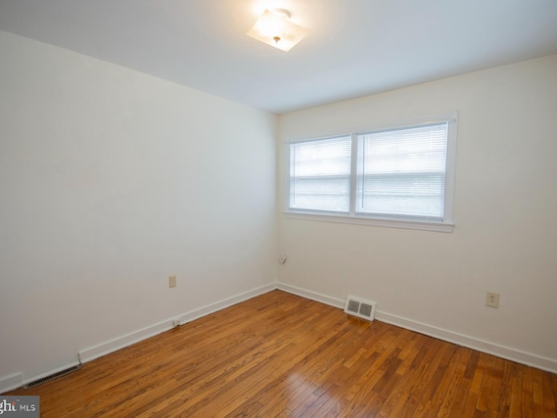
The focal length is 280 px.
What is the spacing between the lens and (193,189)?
2853 mm

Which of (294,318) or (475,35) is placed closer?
(475,35)

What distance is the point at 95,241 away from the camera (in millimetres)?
2241

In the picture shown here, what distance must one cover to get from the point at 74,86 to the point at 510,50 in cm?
307

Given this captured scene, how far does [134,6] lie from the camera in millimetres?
1531

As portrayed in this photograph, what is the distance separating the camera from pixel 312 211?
135 inches

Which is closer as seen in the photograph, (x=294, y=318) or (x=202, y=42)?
(x=202, y=42)

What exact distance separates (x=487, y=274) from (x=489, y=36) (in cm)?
174

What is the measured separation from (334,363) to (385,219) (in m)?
1.40

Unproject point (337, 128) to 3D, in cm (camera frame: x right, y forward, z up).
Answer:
(65, 313, 89)

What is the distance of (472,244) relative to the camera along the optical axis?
7.64 ft

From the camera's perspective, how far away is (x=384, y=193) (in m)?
2.83

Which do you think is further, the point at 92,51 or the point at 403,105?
the point at 403,105

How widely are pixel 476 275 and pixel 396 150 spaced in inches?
50.8

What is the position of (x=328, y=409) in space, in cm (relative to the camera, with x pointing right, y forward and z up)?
(30, 171, -121)

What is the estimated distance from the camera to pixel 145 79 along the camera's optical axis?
244cm

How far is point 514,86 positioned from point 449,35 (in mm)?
835

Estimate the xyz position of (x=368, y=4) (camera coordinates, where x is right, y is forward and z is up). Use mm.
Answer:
(471, 1468, 1067)

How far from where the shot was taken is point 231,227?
3246 millimetres

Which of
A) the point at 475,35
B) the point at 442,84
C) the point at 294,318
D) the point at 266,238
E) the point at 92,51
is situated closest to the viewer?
the point at 475,35

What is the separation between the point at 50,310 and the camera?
6.73 feet

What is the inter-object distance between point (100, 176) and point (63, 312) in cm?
103

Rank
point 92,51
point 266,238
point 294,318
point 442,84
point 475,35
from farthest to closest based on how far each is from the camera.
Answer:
point 266,238 → point 294,318 → point 442,84 → point 92,51 → point 475,35
